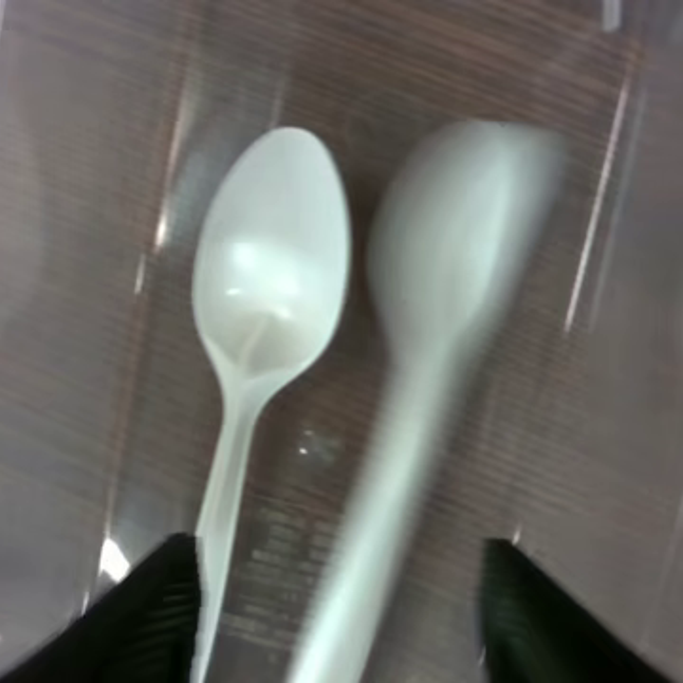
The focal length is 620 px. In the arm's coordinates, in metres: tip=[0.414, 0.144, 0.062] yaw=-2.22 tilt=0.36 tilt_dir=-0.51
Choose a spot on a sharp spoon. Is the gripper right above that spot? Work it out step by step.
Sharp spoon: at (274, 247)
Going straight down, the gripper lands at: (354, 448)
Offset right in the image: about -0.016 m
Offset up in the image: about 0.051 m
Image right, in the arm's axes = (cos(yaw), sin(yaw)) = (cos(-2.22), sin(-2.22)) = (-0.605, -0.797)
Image up, in the arm's axes = (-sin(yaw), cos(yaw)) = (0.797, -0.605)
Move = offset right * image right + offset up * image up = -0.016 * (-0.605, -0.797) + 0.051 * (0.797, -0.605) = (0.050, -0.018) m
New position = tip + move = (0.414, 0.144) + (0.050, -0.018) = (0.464, 0.126) m
Distance to move = sqrt(0.050^2 + (-0.018)^2) = 0.053 m
Lined up (within 0.02 m)? 0.053 >= 0.02, so no
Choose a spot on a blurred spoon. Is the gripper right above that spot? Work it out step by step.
Blurred spoon: at (406, 406)
Going straight down, the gripper lands at: (354, 448)
Offset right in the image: about 0.014 m
Offset up in the image: about 0.011 m
Image right, in the arm's axes = (cos(yaw), sin(yaw)) = (cos(-2.22), sin(-2.22)) = (-0.605, -0.797)
Image up, in the arm's axes = (-sin(yaw), cos(yaw)) = (0.797, -0.605)
Move = offset right * image right + offset up * image up = 0.014 * (-0.605, -0.797) + 0.011 * (0.797, -0.605) = (0.000, -0.018) m
New position = tip + move = (0.414, 0.144) + (0.000, -0.018) = (0.414, 0.126) m
Distance to move = sqrt(0.000^2 + (-0.018)^2) = 0.018 m
Lined up (within 0.02 m)? 0.018 < 0.02, so yes
